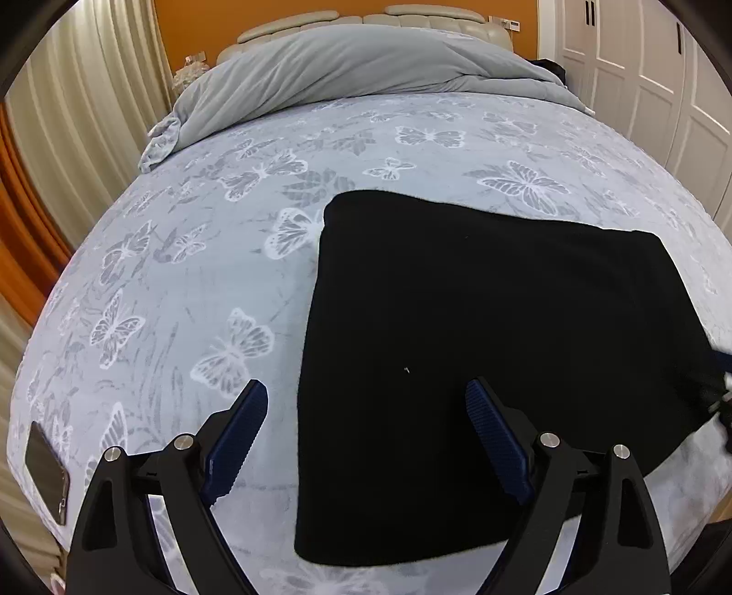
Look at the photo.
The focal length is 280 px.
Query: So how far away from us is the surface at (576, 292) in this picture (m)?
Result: 0.146 m
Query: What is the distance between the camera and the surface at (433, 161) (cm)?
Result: 33.3 cm
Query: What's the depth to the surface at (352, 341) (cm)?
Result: 13.8 cm
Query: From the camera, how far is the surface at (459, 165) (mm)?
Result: 321 mm
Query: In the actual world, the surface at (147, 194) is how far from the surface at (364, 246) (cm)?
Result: 60.0 cm
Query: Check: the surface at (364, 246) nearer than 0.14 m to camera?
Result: no
